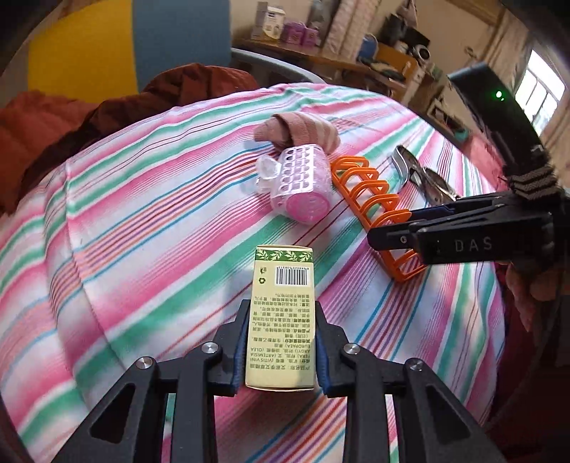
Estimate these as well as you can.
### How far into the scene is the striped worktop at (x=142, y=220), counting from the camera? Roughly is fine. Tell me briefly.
14 centimeters.

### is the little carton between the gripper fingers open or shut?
the little carton looks shut.

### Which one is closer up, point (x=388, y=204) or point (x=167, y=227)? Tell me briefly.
Point (x=167, y=227).

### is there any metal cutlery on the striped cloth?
yes, there is

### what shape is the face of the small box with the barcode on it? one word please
rectangular

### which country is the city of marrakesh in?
marrakesh is in morocco.

